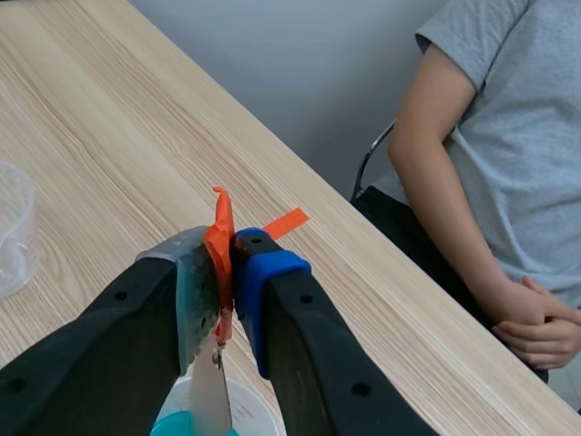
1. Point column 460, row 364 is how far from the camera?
Its depth is about 46.2 centimeters.
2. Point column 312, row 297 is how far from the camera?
Its depth is about 9.1 centimeters.
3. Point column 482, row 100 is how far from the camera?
Its depth is about 73.2 centimeters.
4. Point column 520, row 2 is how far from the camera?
Its depth is about 68.3 centimeters.
